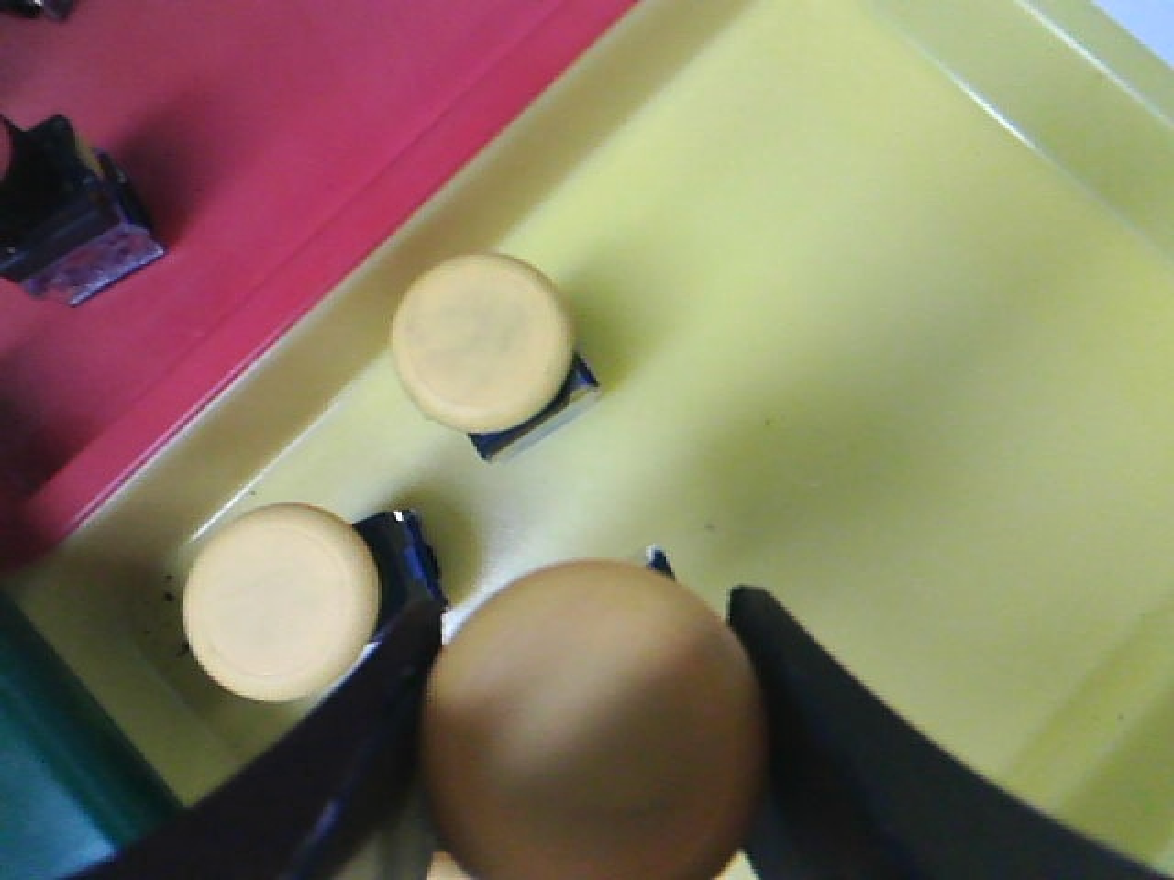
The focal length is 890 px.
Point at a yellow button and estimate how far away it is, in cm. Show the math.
Location: (483, 330)
Opposite edges: (391, 343), (573, 343)
Span in the image = 573 - 391 = 182 px
Real span ≈ 3.9 cm
Depth = focal length · real span / span in the image = 890 · 3.9 / 182 = 19.1 cm
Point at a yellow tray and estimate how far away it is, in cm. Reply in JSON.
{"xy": [853, 237], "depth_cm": 26.1}
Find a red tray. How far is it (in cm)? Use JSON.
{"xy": [279, 129], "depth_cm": 28.1}
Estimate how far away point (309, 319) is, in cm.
24.0
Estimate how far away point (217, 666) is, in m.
0.18
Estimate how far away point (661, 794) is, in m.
0.08
